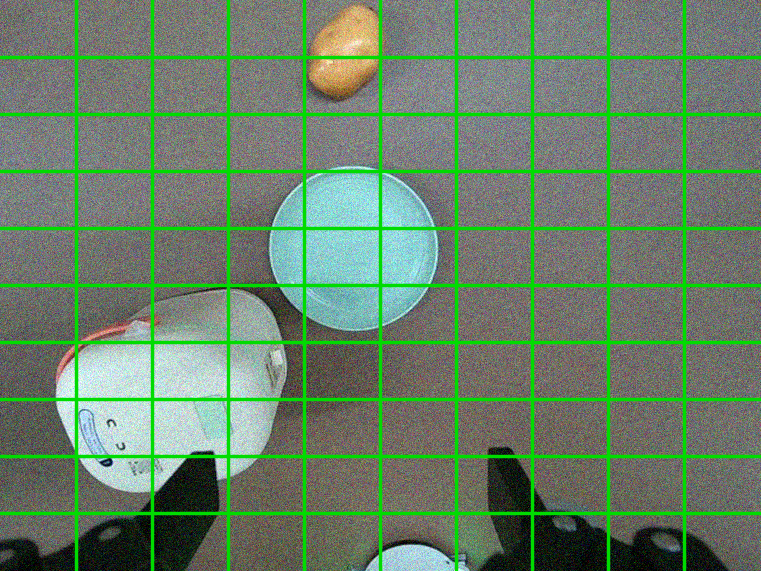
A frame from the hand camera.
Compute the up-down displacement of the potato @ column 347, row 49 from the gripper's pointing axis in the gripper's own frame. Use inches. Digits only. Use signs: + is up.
+9.8

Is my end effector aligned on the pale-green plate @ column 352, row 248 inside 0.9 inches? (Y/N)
N

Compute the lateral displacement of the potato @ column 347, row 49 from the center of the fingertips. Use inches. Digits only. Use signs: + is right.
-1.2

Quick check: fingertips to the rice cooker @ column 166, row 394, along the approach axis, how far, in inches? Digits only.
9.9

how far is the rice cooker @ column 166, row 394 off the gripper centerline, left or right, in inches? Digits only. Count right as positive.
-7.5

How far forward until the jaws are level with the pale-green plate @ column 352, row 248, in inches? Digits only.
16.4

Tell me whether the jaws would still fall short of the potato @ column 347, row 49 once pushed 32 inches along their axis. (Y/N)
N

